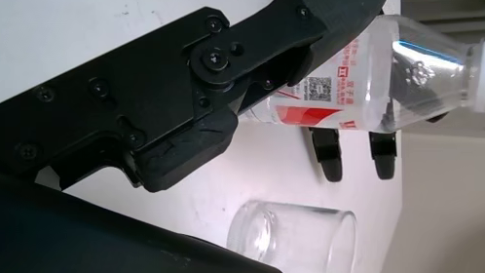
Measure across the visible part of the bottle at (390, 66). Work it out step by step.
Actual size ~ 4.8 cm
Opposite edges: (385, 131), (395, 16)
Size in pixels = sqrt((395 - 385)**2 + (131 - 16)**2) = 115 px
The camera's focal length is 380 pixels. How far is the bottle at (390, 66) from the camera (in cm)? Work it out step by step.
Distance = focal length * actual size / size in pixels = 380 * 4.8 / 115 = 15.9 cm
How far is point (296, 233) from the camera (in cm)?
27.3
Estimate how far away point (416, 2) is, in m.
1.847
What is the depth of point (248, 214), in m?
0.298
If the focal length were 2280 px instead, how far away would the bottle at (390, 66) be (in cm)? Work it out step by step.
Distance = focal length * actual size / size in pixels = 2280 * 4.8 / 115 = 95.2 cm
